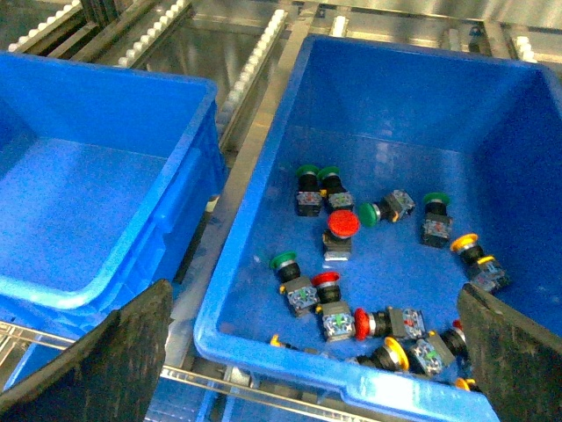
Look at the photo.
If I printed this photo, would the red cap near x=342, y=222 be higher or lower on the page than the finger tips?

Higher.

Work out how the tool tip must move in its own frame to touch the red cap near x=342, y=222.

Right: 7.1 cm, then down: 16.3 cm, then forward: 30.8 cm.

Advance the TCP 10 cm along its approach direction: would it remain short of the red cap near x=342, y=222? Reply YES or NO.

YES.

